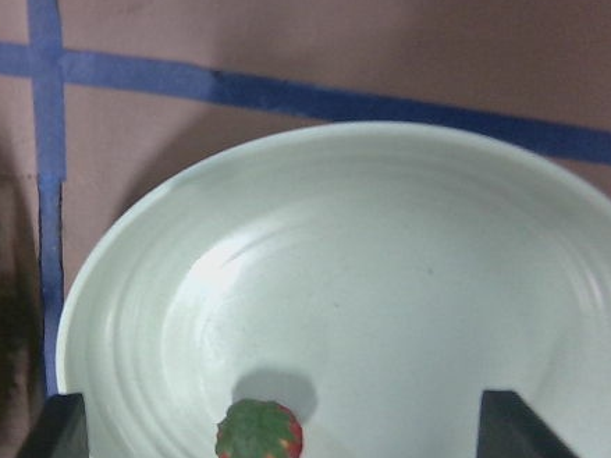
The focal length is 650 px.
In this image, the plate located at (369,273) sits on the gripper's right.
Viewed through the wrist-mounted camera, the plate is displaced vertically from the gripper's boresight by 0.8 inches up.
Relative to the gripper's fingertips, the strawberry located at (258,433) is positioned 0.2 inches left, 1.5 inches down and 2.2 inches forward.
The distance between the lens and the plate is 8.1 inches.
